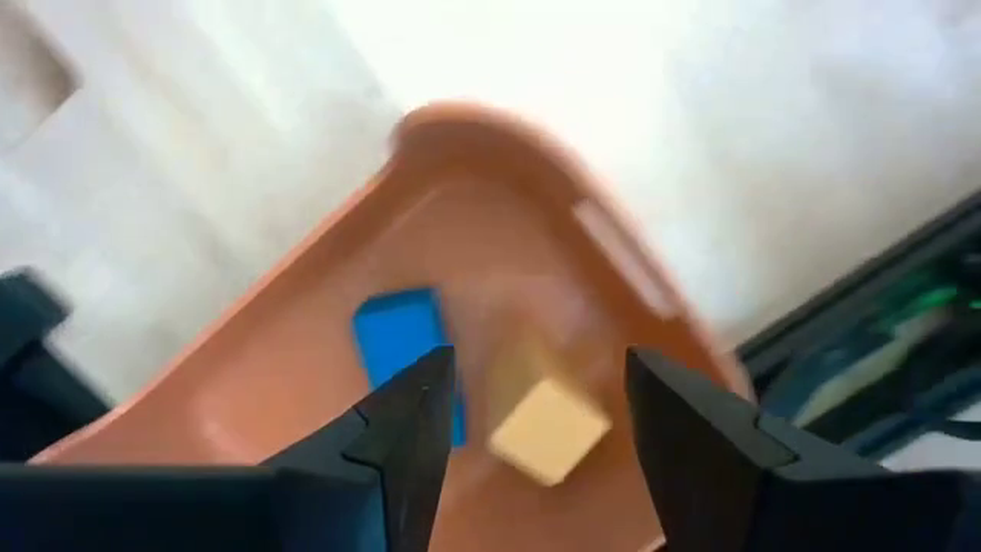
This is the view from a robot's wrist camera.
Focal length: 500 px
For a straight-on approach to the orange tray at (276, 368), what lateral and vertical repositioning does the gripper need first? Measure in cm. Positive means left and down.
(10.7, 5.9)
How big is the sideways gap from the hand to the blue block at (402, 341), and which way? Measure in cm. Count left as positive.
4.5
What translation, sideways and vertical only, points the jaws at the tan cube at (547, 430)? Measure in cm. Positive means left and down.
(-0.8, 5.1)
Tool tip moves 8 cm along its heading. Still short of the tan cube at (547, 430) afterwards? (yes/no)
no
How deep is the orange tray at (276, 368) relative to the fingertips, in the gripper's pointing direction? Measure in cm.
9.7
